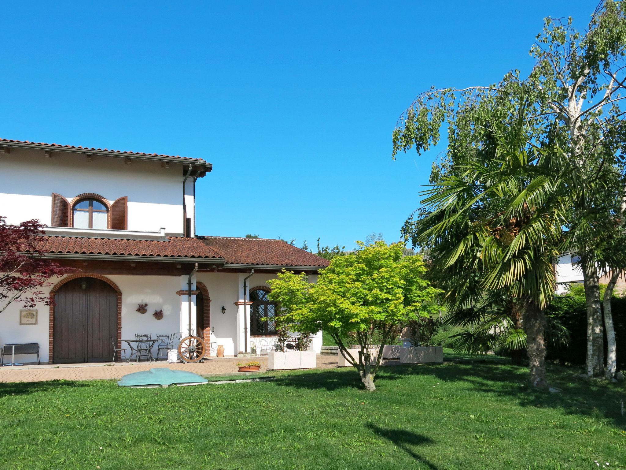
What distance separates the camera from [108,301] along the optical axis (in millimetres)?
18547

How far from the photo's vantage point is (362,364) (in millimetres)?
11078

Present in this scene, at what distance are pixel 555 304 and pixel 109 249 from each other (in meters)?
13.4

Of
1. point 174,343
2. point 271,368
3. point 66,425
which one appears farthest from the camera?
point 174,343

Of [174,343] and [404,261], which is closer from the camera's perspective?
[404,261]

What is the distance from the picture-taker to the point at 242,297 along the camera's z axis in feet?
67.1

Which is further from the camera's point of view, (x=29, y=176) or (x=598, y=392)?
(x=29, y=176)

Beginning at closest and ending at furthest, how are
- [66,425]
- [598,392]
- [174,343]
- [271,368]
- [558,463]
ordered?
[558,463] < [66,425] < [598,392] < [271,368] < [174,343]

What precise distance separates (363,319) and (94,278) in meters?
11.5

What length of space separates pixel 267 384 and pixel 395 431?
479cm

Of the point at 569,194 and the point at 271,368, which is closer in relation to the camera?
the point at 569,194

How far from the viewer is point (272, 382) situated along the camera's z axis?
12055 millimetres

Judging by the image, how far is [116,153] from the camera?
755 inches

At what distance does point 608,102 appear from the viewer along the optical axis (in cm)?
1410

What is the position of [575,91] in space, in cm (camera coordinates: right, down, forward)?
(661, -361, 1416)

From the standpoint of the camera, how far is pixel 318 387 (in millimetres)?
11164

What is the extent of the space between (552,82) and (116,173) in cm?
1429

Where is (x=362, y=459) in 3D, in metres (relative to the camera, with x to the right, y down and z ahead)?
(0.54, 2.45, 6.15)

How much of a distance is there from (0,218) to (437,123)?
1043 cm

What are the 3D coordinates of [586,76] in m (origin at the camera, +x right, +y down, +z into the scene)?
(6.53, -3.78, 13.41)

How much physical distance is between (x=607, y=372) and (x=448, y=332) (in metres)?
19.0

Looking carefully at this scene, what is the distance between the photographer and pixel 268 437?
7.04 m

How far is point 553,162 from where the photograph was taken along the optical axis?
10.9m
